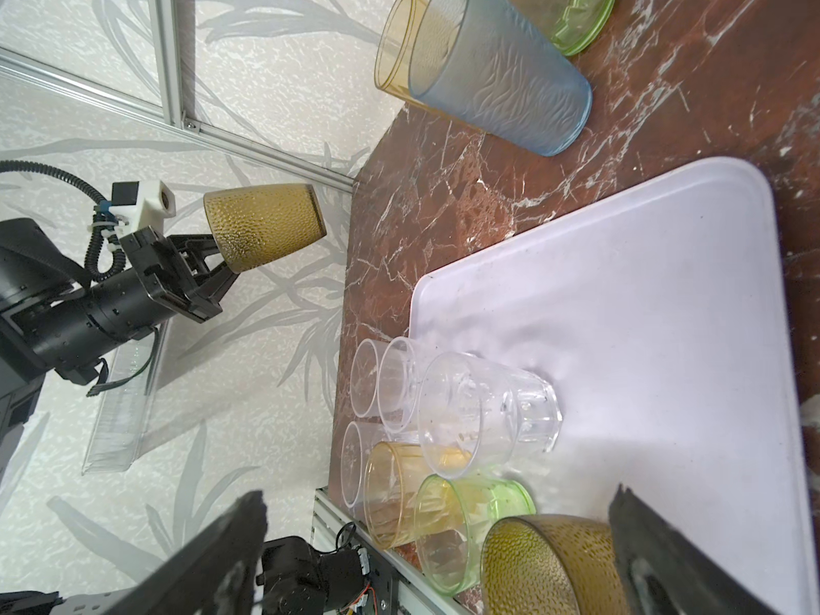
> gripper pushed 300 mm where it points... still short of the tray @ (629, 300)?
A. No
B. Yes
A
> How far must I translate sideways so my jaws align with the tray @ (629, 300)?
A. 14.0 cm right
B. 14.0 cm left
A
